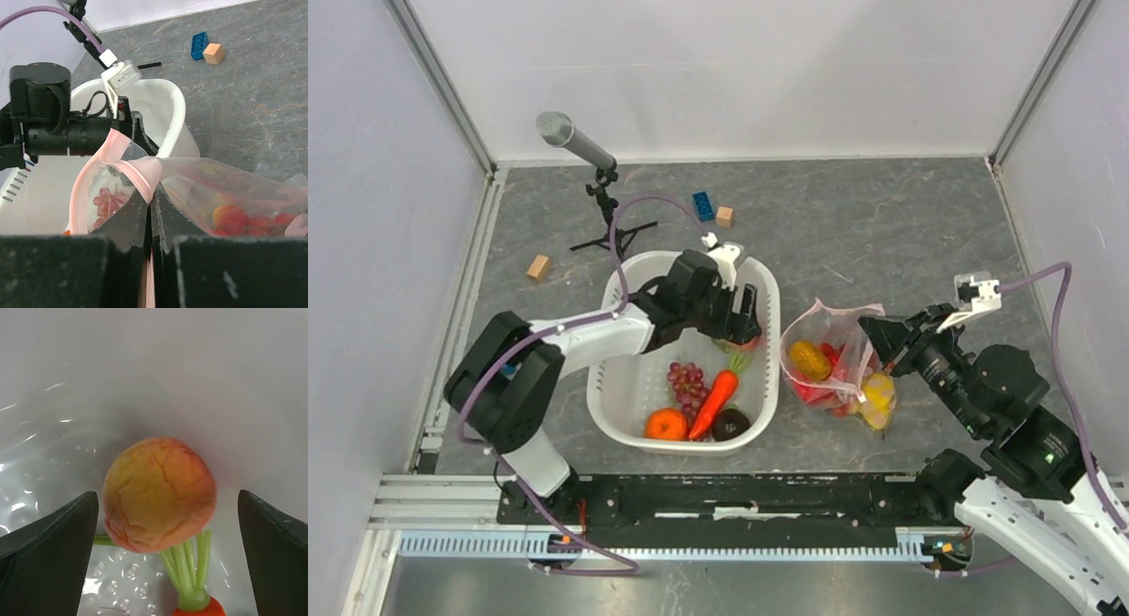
Which is more close to camera, pixel (61, 442) or the small round orange-yellow toy fruit seen at (159, 494)?
a. pixel (61, 442)
b. the small round orange-yellow toy fruit seen at (159, 494)
Answer:
b. the small round orange-yellow toy fruit seen at (159, 494)
From where this photo was taken, how far away is pixel (231, 419)?
a. 104 mm
b. 58 mm
c. 32 mm
Answer:
a. 104 mm
how far away is pixel (64, 416) from the camera in this shot
a. 94 mm
b. 179 mm
Answer:
b. 179 mm
